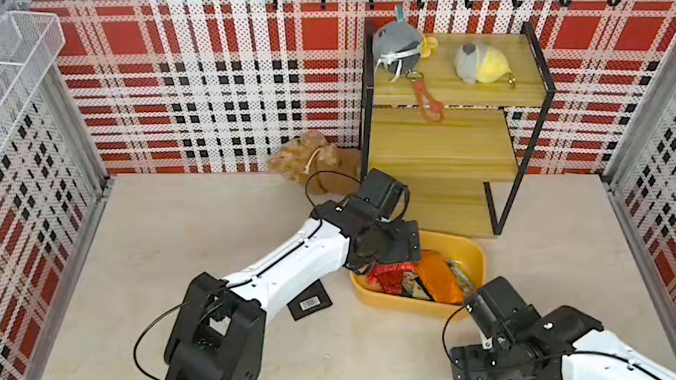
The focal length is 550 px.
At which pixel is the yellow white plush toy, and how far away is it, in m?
(475, 63), 0.866 m
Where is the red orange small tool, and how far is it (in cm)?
(432, 110), 86.2 cm
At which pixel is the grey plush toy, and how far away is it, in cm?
(396, 44), 87.0 cm
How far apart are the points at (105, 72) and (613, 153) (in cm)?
110.2
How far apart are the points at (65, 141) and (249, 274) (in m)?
0.745
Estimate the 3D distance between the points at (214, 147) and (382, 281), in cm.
51.8
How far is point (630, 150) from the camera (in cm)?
118.2
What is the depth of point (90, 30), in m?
1.002
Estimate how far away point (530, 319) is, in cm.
66.7
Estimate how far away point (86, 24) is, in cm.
98.9
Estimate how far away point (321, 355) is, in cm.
96.4
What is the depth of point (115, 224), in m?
1.172
